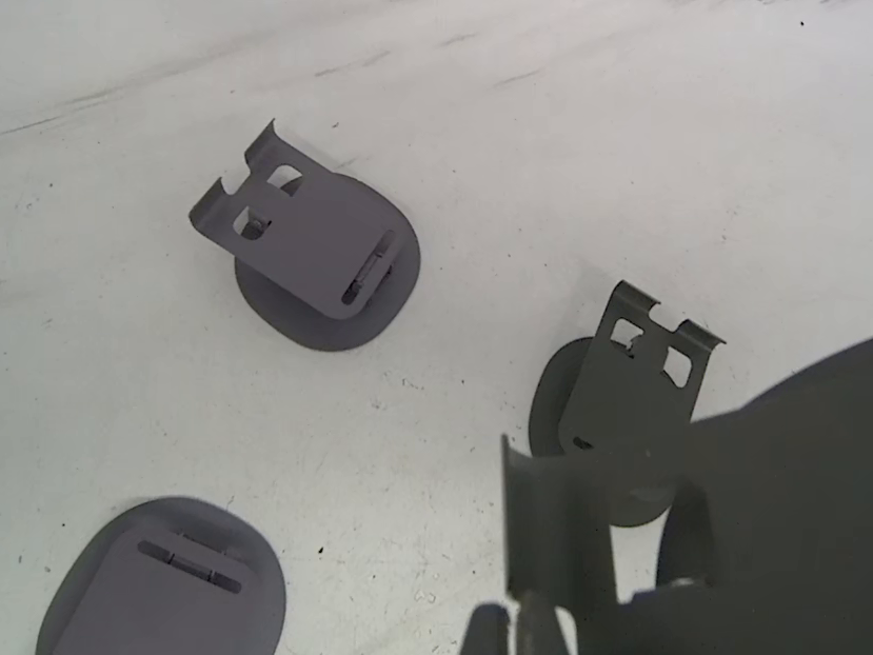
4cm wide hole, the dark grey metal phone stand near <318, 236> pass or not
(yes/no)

No

